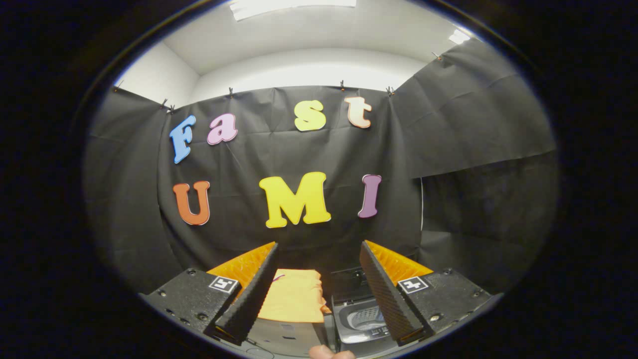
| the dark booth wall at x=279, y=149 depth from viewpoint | 89.7 centimetres. |
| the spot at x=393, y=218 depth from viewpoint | 95.1 centimetres. |
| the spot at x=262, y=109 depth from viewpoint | 90.1 centimetres. |
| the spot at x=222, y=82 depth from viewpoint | 87.3 centimetres. |
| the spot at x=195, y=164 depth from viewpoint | 79.0 centimetres. |
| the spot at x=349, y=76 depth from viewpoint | 102.0 centimetres. |
